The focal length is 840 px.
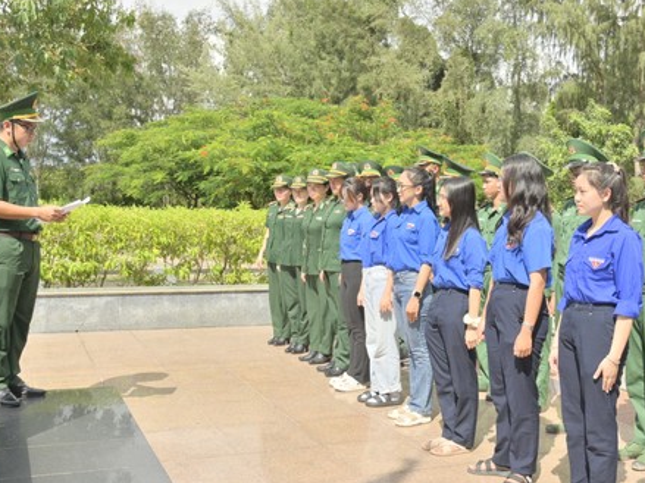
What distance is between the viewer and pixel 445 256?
5.21 metres

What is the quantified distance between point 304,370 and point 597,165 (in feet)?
14.5

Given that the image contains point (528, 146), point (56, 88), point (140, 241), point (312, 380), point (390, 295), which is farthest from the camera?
point (528, 146)

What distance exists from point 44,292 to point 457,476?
632 centimetres

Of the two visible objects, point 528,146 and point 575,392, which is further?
point 528,146

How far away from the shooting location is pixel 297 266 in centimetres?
858

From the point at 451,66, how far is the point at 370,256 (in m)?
25.2

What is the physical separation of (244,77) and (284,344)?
23.0 meters

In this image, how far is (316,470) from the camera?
197 inches

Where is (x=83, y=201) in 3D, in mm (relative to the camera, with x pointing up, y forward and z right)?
(230, 4964, -1378)

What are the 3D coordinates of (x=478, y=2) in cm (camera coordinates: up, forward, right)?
(883, 3048, 575)

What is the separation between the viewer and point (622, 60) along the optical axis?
90.4ft

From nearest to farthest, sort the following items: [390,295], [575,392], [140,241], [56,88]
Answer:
1. [575,392]
2. [390,295]
3. [140,241]
4. [56,88]

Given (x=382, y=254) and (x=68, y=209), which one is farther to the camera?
(x=382, y=254)

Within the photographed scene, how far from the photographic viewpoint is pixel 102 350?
8868 millimetres

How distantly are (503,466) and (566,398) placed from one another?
0.94 metres

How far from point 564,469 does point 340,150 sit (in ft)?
40.8

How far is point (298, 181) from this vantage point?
882cm

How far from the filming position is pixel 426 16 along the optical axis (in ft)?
105

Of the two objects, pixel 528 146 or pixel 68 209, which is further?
pixel 528 146

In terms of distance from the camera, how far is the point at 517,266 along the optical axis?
4.55m

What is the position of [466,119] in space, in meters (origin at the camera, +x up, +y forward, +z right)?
(4.44, 30.19, 5.26)

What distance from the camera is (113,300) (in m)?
10.0
